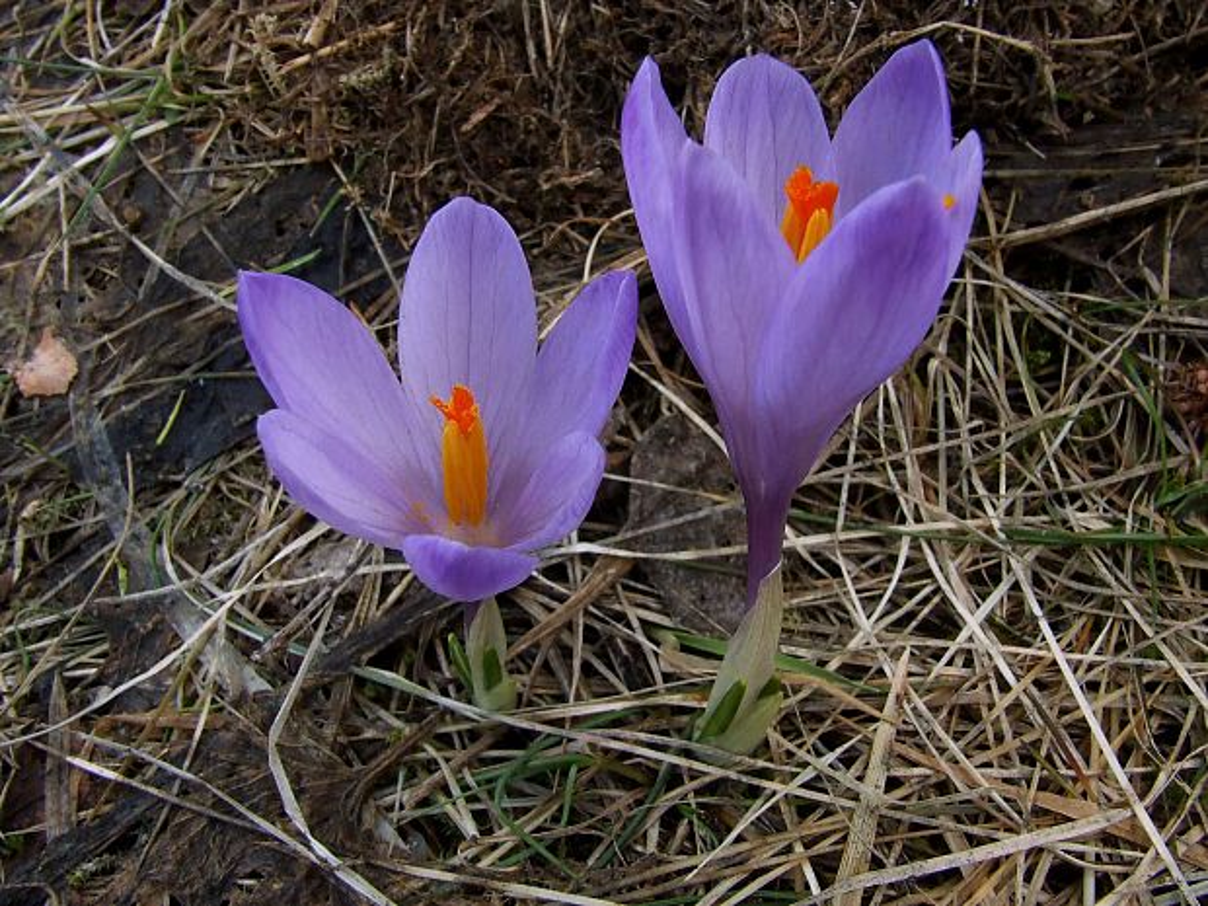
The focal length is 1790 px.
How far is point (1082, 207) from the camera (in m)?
0.34
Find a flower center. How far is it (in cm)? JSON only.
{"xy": [462, 458], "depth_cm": 25.1}
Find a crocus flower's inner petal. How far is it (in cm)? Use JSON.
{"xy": [727, 289], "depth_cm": 22.4}
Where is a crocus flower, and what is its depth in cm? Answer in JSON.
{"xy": [797, 269], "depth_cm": 22.0}
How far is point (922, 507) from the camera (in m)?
0.31
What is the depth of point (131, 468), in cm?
32.6
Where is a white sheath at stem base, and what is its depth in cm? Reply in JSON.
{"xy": [749, 677], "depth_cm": 26.3}
